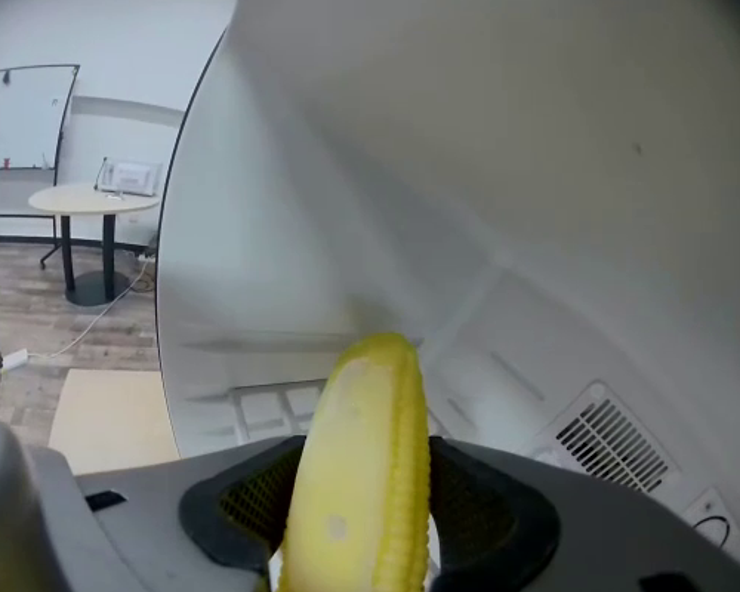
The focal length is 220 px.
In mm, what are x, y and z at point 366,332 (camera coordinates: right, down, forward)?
(-2, 22, 132)

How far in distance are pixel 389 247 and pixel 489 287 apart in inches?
3.41

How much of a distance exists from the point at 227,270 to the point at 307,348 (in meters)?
0.059

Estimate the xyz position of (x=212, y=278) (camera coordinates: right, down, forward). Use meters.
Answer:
(-0.060, -0.008, 0.076)

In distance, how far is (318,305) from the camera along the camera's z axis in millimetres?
106

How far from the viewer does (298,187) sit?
0.074m

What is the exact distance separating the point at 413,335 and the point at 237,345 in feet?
0.369

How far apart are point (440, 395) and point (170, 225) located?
204mm

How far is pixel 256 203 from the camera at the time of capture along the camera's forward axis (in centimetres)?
7.0

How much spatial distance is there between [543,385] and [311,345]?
6.03 inches

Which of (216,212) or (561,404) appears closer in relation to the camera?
(216,212)

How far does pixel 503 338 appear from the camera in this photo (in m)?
0.146

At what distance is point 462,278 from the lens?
0.140 metres

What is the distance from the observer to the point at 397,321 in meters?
0.139

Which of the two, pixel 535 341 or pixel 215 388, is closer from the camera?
pixel 215 388

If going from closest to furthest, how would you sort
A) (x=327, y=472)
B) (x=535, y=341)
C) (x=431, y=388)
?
(x=327, y=472) < (x=535, y=341) < (x=431, y=388)

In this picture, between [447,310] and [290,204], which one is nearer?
[290,204]

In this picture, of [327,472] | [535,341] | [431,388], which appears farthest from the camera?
[431,388]

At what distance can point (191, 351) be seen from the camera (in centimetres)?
8.4

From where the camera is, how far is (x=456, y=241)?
0.390 ft

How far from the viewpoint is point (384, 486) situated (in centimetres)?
5.9

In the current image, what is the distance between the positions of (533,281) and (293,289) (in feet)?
0.455

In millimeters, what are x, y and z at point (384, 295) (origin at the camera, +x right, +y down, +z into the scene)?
(8, 0, 121)
